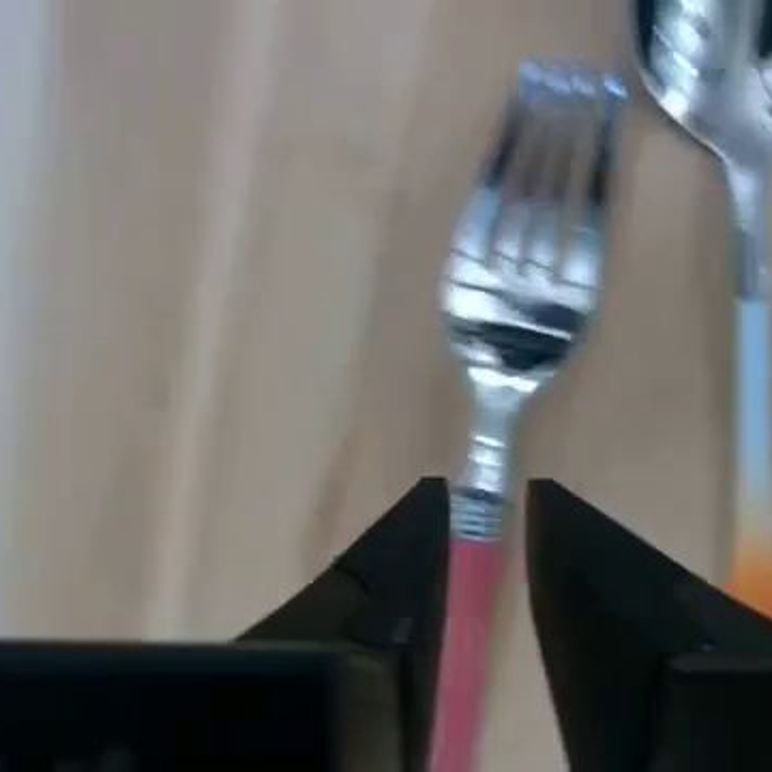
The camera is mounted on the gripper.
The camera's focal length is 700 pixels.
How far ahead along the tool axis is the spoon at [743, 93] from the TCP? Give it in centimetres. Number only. 5.3
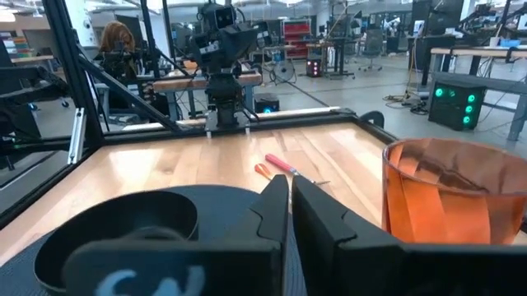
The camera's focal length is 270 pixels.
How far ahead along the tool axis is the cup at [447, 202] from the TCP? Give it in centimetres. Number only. 4.5
